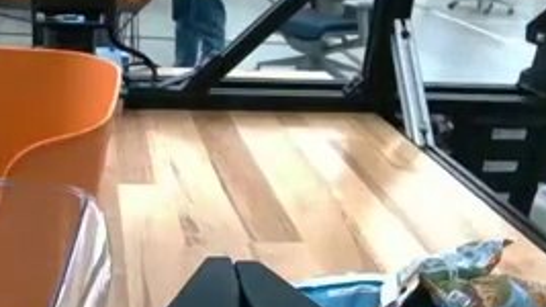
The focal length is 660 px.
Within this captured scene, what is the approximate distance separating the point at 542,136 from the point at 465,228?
0.319 metres

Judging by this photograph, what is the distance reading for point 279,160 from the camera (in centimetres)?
63.7

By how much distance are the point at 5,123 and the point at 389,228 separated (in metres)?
0.308

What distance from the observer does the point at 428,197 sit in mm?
596

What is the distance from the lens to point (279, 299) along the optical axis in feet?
0.286

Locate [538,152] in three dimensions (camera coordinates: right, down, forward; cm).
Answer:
(30.4, 0.0, 81.7)

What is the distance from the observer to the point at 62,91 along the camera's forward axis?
485 millimetres

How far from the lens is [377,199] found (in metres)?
0.578

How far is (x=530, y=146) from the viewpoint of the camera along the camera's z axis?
814 millimetres

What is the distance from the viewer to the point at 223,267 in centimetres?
9.8

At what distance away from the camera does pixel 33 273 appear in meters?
0.352

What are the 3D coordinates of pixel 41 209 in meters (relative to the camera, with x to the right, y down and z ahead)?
(-0.122, 0.030, 0.336)

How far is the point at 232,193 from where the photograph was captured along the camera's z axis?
55.5cm

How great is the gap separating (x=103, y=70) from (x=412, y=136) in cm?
37.1

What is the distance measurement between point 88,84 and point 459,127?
1.544 feet

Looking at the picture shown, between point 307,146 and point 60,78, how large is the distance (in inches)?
11.09

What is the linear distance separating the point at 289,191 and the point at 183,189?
0.298ft

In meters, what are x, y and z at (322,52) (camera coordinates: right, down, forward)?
(0.055, -0.120, 0.810)
